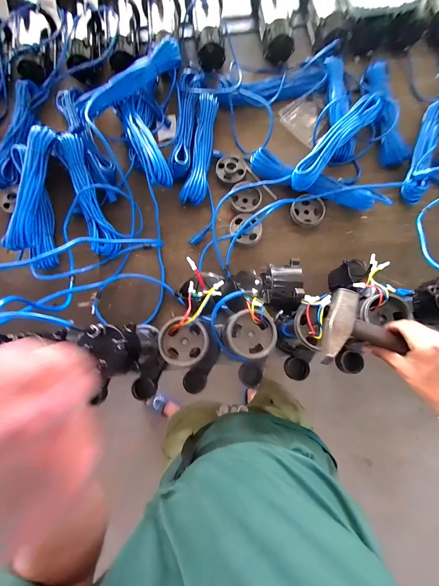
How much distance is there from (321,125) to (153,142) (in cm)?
53.4

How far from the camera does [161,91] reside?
0.809 m

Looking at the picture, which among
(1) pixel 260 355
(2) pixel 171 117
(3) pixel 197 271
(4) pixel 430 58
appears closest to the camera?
(1) pixel 260 355

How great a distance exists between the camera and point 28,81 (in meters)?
0.771

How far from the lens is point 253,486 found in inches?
12.76

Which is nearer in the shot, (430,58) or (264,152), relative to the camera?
(264,152)

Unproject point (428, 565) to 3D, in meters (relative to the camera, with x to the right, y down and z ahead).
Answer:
(1.162, 1.515, 1.351)

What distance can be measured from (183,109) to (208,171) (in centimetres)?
20.5

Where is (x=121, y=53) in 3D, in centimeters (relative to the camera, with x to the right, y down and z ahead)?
(-30.7, -74.7, 75.9)

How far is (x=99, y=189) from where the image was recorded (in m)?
0.699

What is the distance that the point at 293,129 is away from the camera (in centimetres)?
75.0

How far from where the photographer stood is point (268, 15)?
2.549ft

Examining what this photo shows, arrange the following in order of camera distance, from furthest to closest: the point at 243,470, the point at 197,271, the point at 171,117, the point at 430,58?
the point at 430,58, the point at 171,117, the point at 197,271, the point at 243,470

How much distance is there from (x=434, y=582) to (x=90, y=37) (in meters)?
2.896

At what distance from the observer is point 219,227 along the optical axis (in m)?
0.694

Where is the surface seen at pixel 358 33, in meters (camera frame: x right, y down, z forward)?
(0.457, -0.854, 0.799)

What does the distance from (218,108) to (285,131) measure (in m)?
0.221

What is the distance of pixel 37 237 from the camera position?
63.6 cm

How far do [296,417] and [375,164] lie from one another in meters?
0.760

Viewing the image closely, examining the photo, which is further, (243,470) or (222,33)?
(222,33)

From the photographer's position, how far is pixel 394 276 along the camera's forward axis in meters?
0.659

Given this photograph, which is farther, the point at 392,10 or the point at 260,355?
the point at 392,10

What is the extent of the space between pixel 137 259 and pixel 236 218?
0.984 ft
